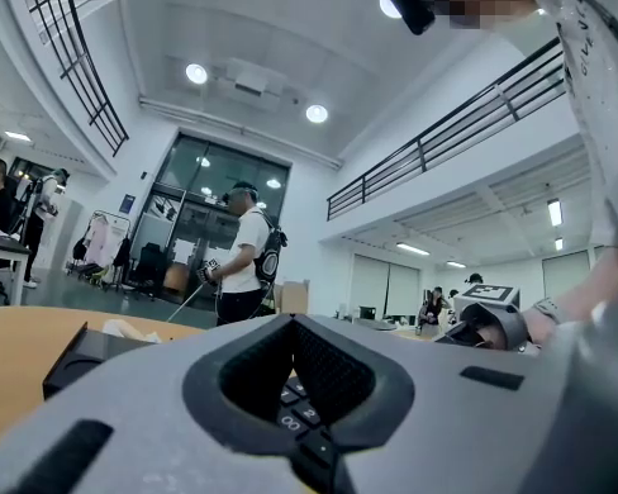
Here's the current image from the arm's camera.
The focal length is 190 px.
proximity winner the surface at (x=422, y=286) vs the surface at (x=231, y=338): the surface at (x=231, y=338)
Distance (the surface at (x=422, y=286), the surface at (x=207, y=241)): 6.53 m
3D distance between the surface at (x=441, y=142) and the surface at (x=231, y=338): 3.53 m
